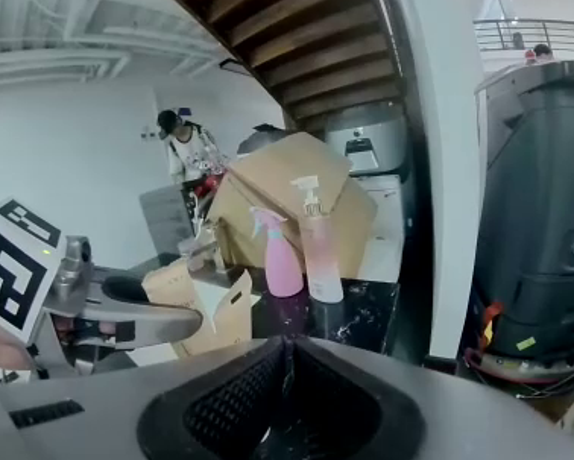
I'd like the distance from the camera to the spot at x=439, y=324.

0.661 m.

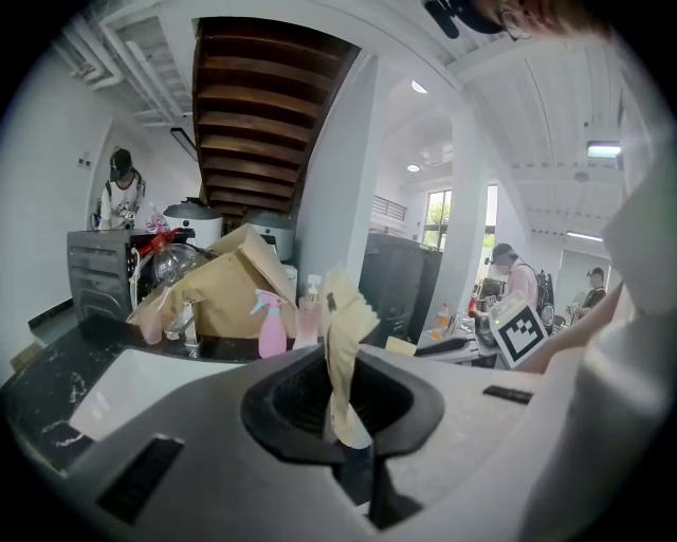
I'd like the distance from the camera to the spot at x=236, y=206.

2.168 m.

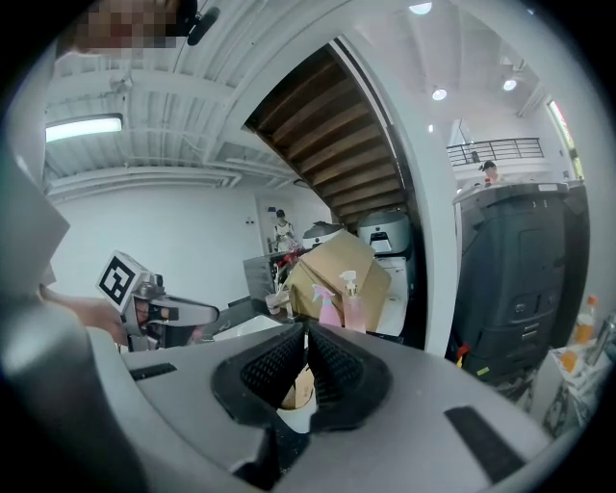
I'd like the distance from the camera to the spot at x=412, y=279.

1.181 m.

